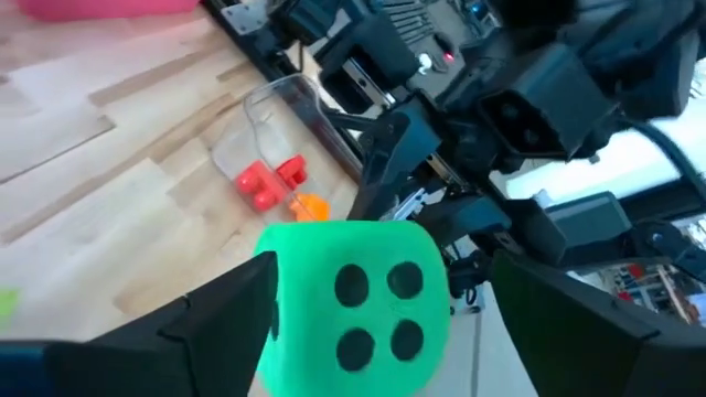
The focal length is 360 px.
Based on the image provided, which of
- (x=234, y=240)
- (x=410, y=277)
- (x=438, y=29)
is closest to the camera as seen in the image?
(x=410, y=277)

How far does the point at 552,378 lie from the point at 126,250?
386 mm

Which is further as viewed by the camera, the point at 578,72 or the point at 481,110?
the point at 481,110

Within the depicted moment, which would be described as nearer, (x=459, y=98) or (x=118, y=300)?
(x=459, y=98)

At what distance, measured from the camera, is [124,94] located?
41.7 cm

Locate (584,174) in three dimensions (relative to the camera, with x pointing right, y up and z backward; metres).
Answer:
(2.182, 0.261, -3.390)

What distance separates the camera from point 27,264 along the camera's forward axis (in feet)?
0.964

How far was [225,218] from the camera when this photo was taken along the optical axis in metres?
0.452

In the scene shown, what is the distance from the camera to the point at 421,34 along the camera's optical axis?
1.170m

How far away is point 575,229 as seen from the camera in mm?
2468

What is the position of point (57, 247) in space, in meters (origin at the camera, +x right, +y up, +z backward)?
(-0.265, -0.040, -0.314)

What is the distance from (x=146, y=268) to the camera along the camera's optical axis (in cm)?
36.0

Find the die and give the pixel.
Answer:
(353, 303)

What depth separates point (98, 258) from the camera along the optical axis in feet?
1.092

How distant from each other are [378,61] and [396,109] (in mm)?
31

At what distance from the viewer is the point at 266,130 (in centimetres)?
57.3

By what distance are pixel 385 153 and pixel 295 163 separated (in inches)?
13.92

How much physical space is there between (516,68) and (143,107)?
0.424m
